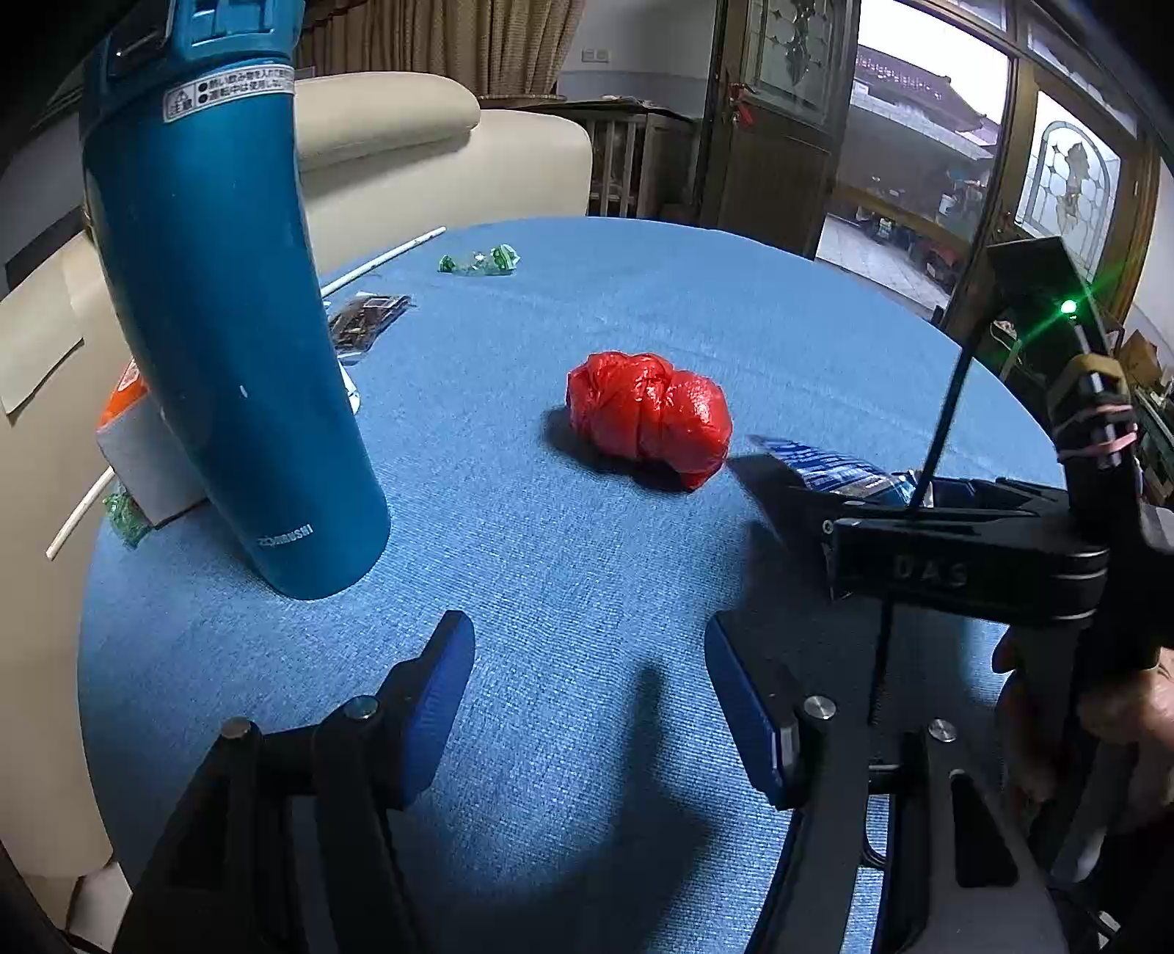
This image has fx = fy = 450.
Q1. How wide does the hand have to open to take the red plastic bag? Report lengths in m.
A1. 0.044 meters.

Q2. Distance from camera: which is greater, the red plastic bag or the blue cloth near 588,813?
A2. The red plastic bag.

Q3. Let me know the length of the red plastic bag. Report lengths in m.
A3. 0.073 meters.

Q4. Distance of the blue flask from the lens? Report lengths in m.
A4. 0.114 meters.

